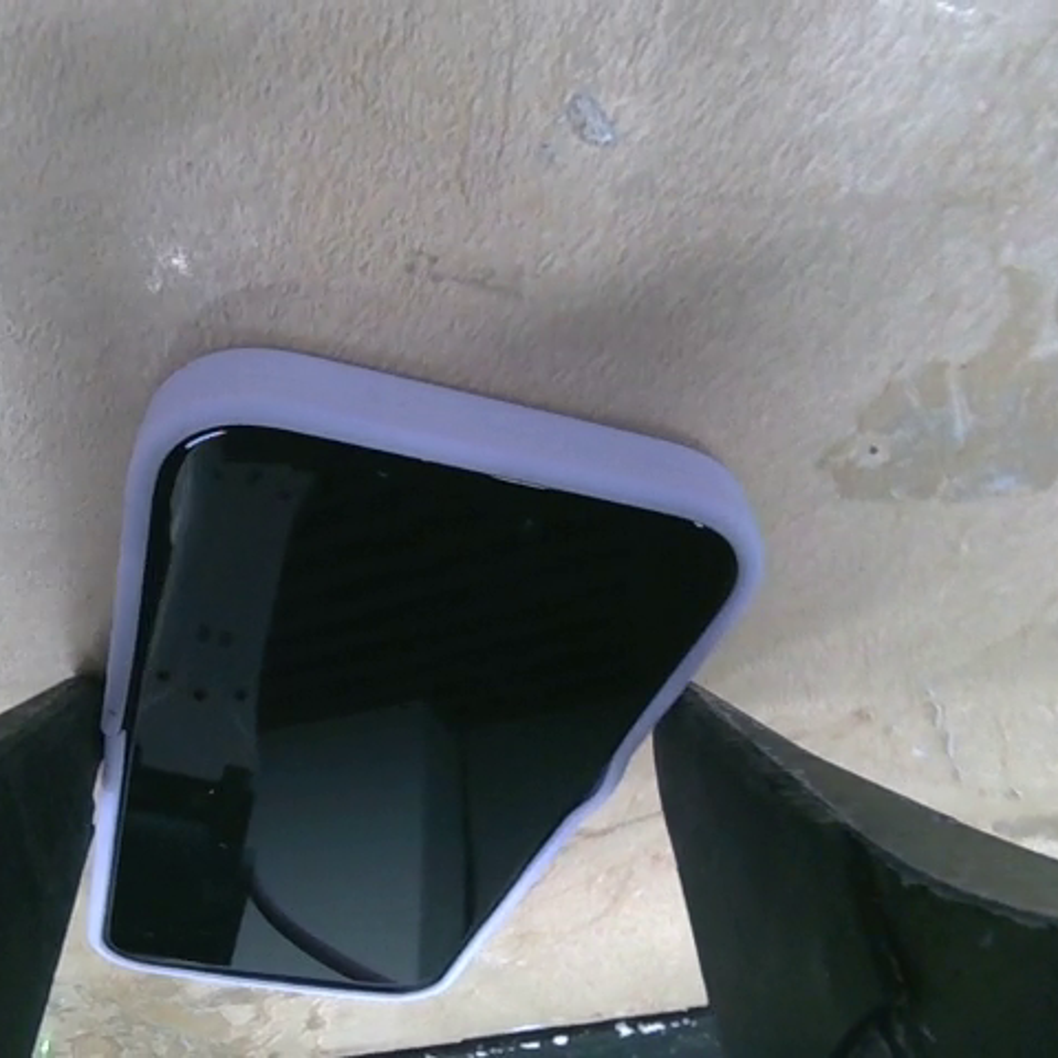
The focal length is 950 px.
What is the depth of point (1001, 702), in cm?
15.4
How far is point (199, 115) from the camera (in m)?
0.09
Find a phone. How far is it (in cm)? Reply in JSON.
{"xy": [439, 571], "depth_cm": 11.6}
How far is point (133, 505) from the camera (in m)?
0.11
